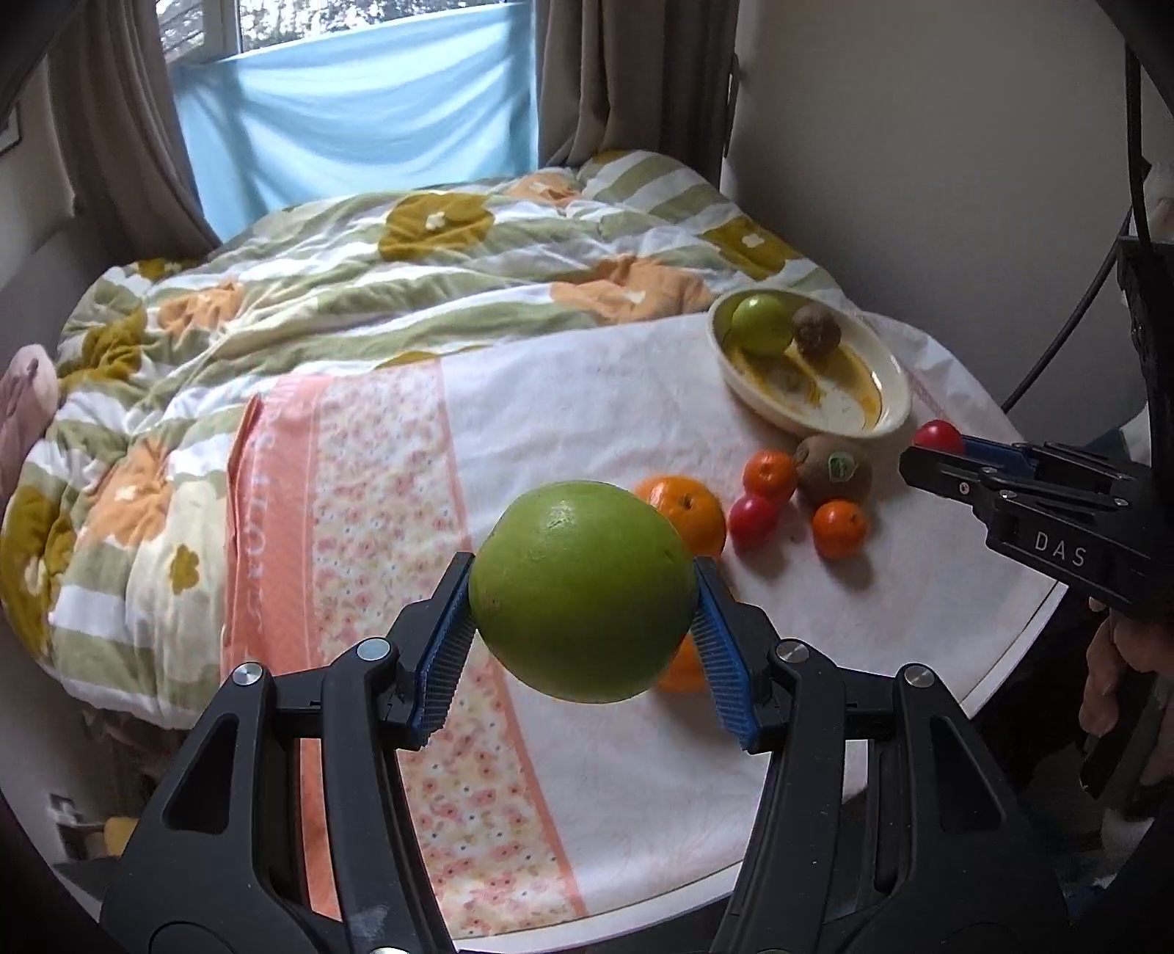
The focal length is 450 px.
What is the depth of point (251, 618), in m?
0.196
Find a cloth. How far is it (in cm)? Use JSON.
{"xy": [629, 74], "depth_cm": 89.9}
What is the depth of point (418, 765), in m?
0.180
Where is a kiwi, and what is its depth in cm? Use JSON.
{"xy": [833, 468], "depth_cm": 26.7}
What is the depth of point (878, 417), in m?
0.338
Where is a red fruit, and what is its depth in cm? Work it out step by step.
Pixel: (752, 521)
Edges: (735, 544), (766, 497)
Size in pixels = sqrt((766 - 735)^2 + (544 - 497)^2) = 56 px
Real size: about 3.4 cm
Depth = focal length * real size / size in pixels = 450 * 3.4 / 56 = 27.3 cm
